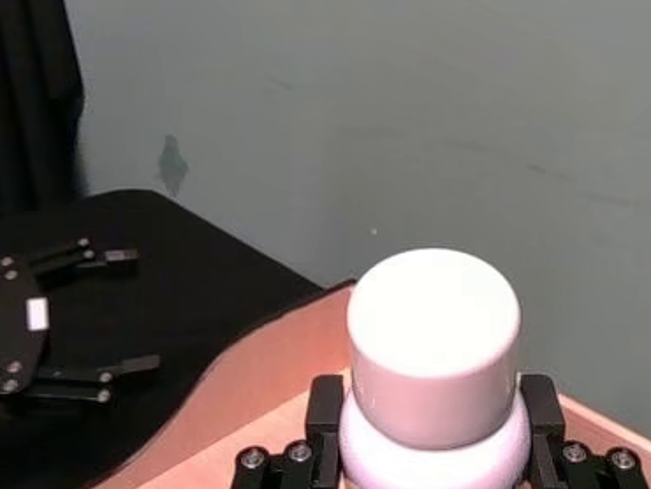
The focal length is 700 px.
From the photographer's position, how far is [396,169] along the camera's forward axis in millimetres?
552

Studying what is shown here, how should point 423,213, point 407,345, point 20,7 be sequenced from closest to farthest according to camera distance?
point 407,345 → point 423,213 → point 20,7

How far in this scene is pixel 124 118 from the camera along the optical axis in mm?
892

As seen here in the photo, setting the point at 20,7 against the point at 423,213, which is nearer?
the point at 423,213

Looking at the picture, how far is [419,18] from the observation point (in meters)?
0.484

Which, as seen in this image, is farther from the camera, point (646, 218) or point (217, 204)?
point (217, 204)

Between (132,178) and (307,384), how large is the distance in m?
0.603

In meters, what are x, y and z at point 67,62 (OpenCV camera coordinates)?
(-0.337, -0.241, 0.930)

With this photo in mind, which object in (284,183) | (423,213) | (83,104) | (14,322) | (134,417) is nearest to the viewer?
(14,322)

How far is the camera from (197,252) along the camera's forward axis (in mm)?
737

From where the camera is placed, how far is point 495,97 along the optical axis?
457mm

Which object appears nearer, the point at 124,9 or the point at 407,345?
the point at 407,345

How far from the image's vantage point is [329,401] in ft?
0.508

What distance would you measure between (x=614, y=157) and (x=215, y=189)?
475 mm

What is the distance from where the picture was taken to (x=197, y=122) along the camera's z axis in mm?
761

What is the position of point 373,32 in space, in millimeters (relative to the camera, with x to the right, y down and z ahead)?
(37, -164, 522)

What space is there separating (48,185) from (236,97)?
0.416 meters

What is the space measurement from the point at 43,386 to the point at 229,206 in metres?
0.426

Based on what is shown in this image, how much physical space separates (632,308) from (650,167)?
0.312ft

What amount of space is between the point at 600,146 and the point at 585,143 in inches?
0.44

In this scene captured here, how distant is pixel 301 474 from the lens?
0.460ft

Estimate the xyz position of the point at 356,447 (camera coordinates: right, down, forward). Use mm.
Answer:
(7, 41, 143)

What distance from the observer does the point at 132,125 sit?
880 mm
